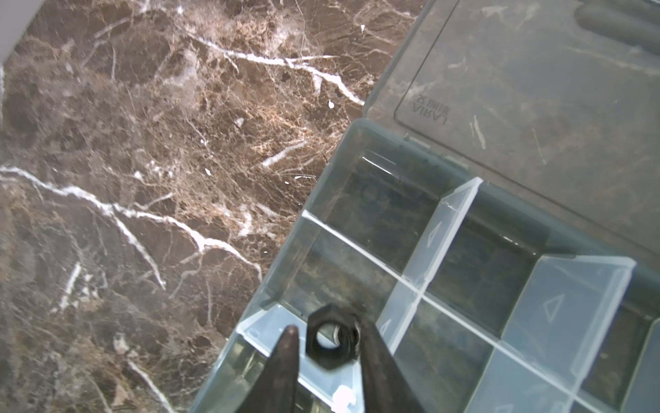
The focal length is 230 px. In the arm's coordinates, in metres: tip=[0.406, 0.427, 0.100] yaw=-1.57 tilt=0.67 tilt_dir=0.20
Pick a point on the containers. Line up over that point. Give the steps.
Containers: at (461, 265)
Going straight down, the gripper lands at: (344, 298)
Offset right in the image ≈ 0.083 m
Offset up in the image ≈ 0.023 m
Image right, in the arm's axes = (cos(yaw), sin(yaw)) = (cos(-1.57), sin(-1.57)) = (0.001, -1.000)
Image up, in the arm's axes = (-sin(yaw), cos(yaw)) = (1.000, 0.001)
Move = offset right × image right + offset up × image up = 0.083 × (0.001, -1.000) + 0.023 × (1.000, 0.001) = (0.023, -0.083) m
Goal = tip + move = (0.406, 0.427) + (0.023, -0.083) = (0.429, 0.344) m
Length of the move = √(0.023² + (-0.083)²) = 0.086 m
Lined up before moving (within 0.02 m)? 0.086 ≥ 0.02, so no
